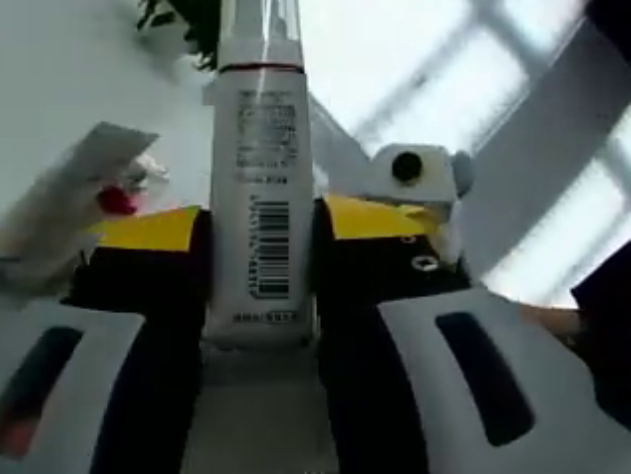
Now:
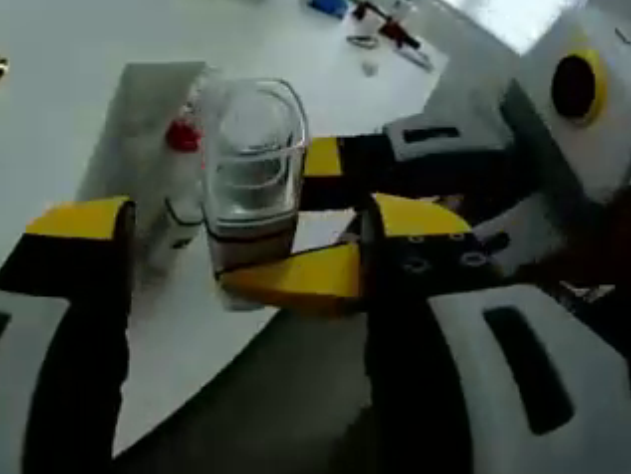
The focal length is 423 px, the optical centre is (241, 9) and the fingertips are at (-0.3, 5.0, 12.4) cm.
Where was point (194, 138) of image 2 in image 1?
[128, 201]
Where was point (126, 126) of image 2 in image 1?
[72, 177]
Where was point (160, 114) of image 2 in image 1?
[106, 173]
